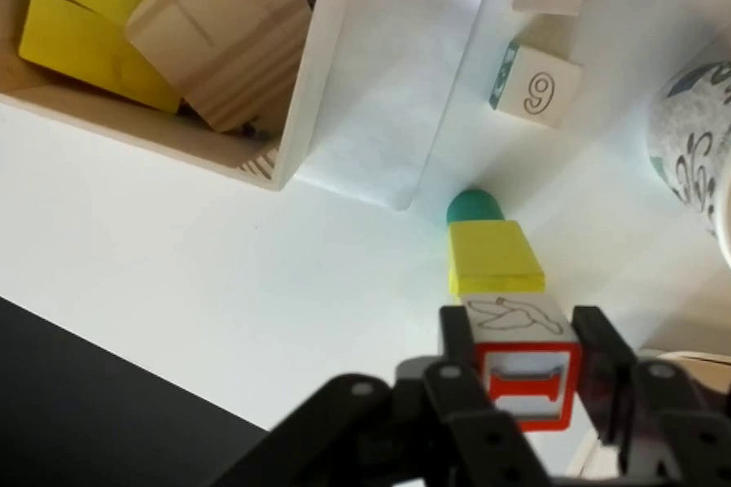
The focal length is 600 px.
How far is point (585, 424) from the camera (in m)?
0.37
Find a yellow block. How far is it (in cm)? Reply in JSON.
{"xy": [492, 262], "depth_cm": 20.9}
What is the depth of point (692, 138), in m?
0.23
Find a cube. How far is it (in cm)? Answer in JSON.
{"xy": [536, 83], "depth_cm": 25.9}
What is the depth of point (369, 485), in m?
0.12
